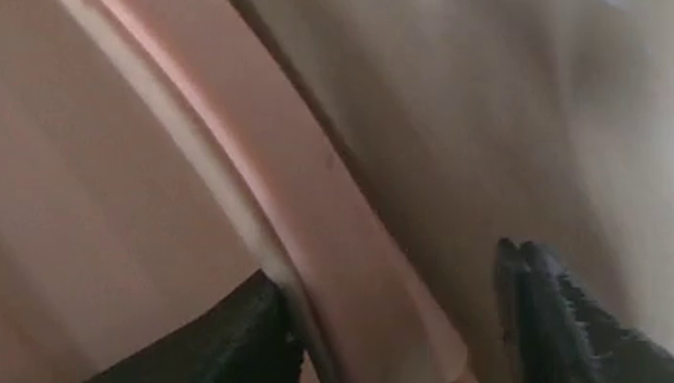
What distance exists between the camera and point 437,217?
0.213 m

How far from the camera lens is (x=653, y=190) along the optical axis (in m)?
0.172

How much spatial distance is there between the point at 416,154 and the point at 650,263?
6.2cm

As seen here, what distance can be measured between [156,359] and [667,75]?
0.113 meters

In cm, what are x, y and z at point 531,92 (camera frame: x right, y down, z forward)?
(4.3, -2.2, 17.7)

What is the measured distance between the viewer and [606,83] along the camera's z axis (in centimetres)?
16.6

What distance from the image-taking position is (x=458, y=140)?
0.642 ft

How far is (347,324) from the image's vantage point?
123mm

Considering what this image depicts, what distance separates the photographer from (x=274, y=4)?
0.677 ft

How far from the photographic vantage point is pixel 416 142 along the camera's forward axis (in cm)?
20.4

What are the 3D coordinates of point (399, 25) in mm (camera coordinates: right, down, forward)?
(15, -38, 188)

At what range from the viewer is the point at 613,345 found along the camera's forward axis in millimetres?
94

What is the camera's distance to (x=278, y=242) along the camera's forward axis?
12.2 cm

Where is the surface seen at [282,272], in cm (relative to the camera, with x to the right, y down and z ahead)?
(-0.7, 1.1, 11.9)
